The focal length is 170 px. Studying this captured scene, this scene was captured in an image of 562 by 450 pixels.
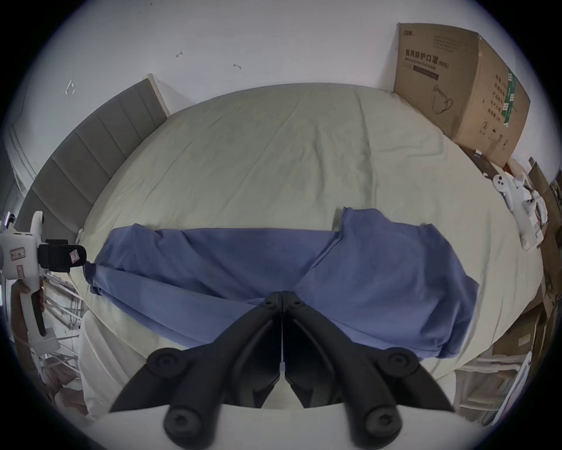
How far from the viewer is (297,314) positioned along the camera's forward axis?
7.6cm

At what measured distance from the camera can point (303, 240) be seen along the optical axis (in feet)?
0.654

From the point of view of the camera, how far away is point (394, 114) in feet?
1.329

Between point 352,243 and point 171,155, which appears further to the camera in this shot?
point 171,155

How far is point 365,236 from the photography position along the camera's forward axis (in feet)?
0.619

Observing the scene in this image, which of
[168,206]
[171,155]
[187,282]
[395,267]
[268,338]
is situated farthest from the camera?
[171,155]

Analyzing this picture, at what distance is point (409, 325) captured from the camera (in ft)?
0.414

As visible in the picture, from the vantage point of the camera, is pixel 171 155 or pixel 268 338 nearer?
pixel 268 338

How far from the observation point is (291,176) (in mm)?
273

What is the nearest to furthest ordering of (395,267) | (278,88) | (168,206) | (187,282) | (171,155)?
(395,267)
(187,282)
(168,206)
(171,155)
(278,88)

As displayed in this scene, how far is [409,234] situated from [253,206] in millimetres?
233

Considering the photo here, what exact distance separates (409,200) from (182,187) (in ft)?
1.409

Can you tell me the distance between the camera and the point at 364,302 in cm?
15.2

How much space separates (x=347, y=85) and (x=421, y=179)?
2.568 feet

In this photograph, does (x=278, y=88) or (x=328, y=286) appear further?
(x=278, y=88)

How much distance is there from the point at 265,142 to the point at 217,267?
28.4 cm

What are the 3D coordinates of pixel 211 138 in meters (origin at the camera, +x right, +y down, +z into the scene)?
(-0.200, -0.249, 0.409)

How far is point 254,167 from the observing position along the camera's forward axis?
301 millimetres

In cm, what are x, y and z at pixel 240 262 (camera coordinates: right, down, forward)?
(-4.9, 4.5, 19.6)

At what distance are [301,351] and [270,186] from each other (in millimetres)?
237

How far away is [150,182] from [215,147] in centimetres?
20.6

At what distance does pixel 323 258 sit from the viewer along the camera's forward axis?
181mm

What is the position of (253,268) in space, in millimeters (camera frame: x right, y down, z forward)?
(-32, 51, 189)
